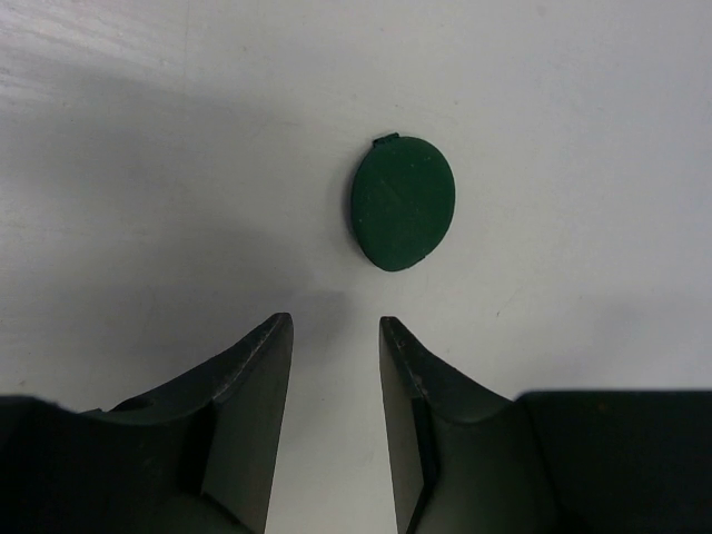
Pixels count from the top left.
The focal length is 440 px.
The 3D distance between point column 565, row 200 and point column 684, row 241 comes to 165mm.
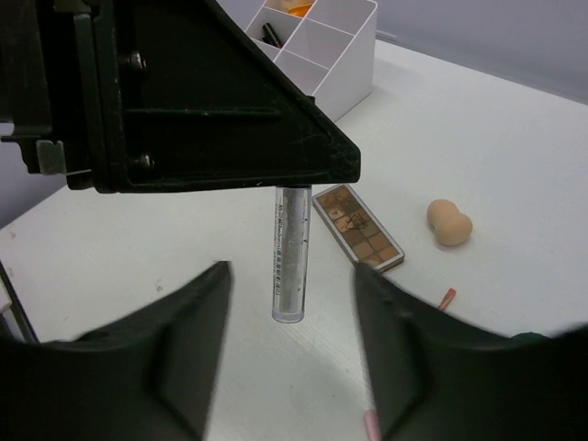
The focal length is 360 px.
The 3D distance between point column 284, row 150 and point column 412, row 117 comes to 456mm.
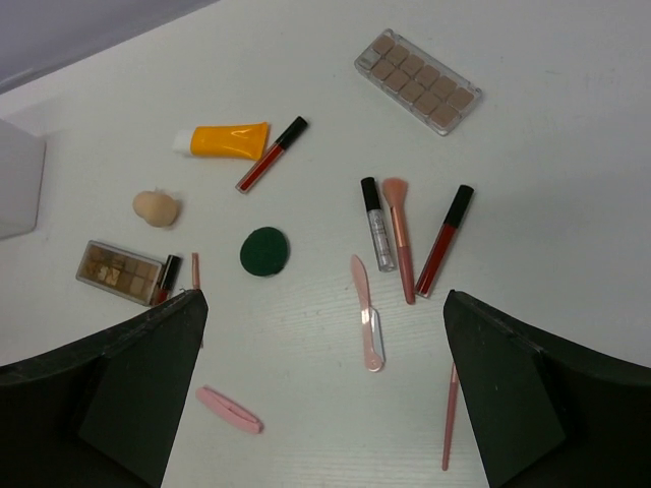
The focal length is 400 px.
The 3D distance between point column 639, row 212 and point column 386, row 209 comes to 196mm.
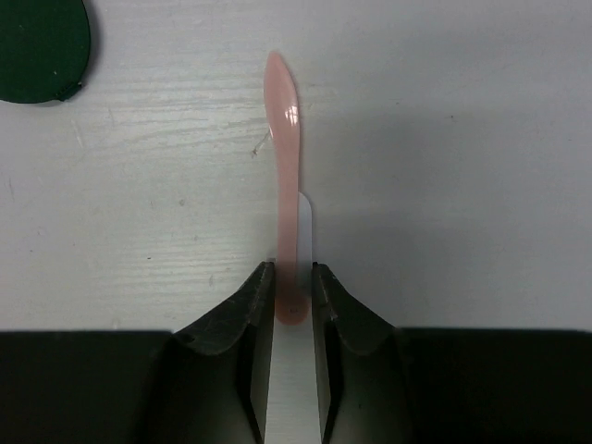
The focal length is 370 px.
The 3D distance between point column 78, row 293 and point column 428, row 228 comes to 150mm.
